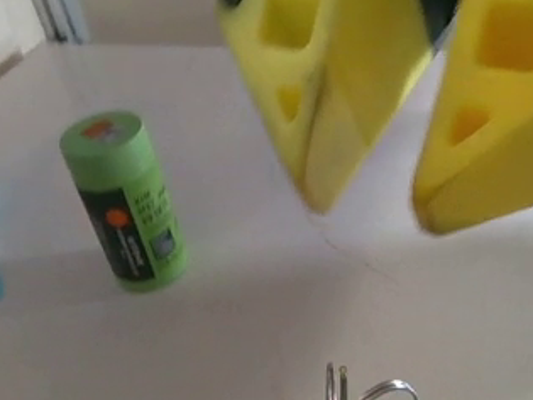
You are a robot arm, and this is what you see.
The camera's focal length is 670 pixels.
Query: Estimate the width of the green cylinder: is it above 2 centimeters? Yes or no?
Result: Yes
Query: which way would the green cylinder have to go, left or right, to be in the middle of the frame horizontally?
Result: Right
